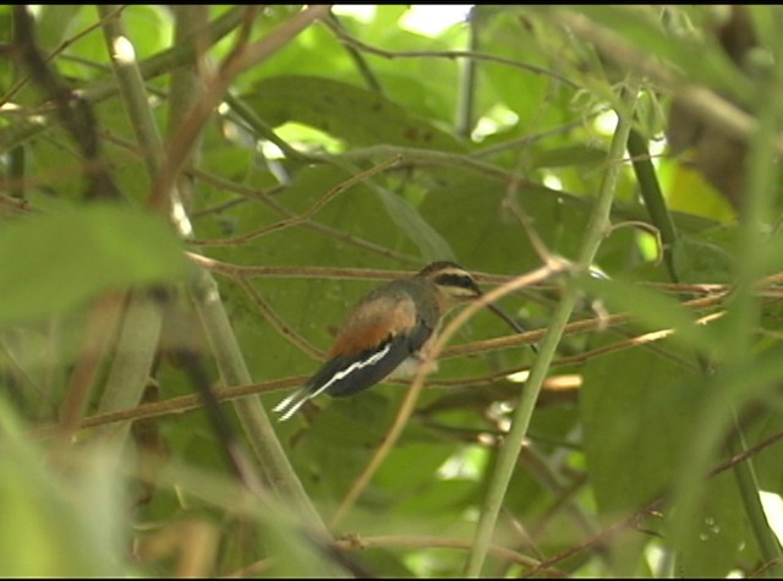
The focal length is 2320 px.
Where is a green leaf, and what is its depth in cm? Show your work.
Pixel: (345, 111)
Opposite edges: (247, 94), (463, 146)
Size in the image = √((463 - 247)² + (146 - 94)²) = 222 px
Actual size ≈ 10.5 cm
Depth = focal length · actual size / size in the image = 2320 · 10.5 / 222 = 109.7 cm
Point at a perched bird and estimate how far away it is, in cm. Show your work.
Pixel: (389, 333)
Opposite edges: (282, 414), (467, 272)
Size in the image = √((467 - 282)² + (414 - 272)²) = 233 px
Actual size ≈ 9.9 cm
Depth = focal length · actual size / size in the image = 2320 · 9.9 / 233 = 98.6 cm
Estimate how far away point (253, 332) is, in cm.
97.2
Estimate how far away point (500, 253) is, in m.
1.04
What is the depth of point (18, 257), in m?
0.54
